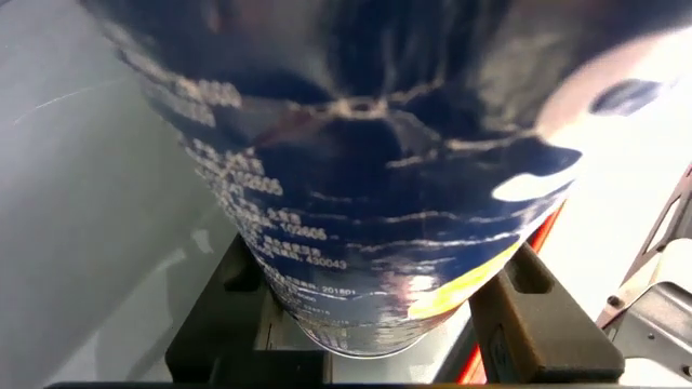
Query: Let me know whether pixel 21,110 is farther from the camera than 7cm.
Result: Yes
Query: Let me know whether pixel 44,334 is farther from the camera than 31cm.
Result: No
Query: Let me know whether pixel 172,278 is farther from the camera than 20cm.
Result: No
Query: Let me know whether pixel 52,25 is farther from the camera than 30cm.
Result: No
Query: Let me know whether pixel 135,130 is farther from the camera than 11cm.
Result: Yes
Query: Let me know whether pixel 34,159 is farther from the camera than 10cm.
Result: Yes
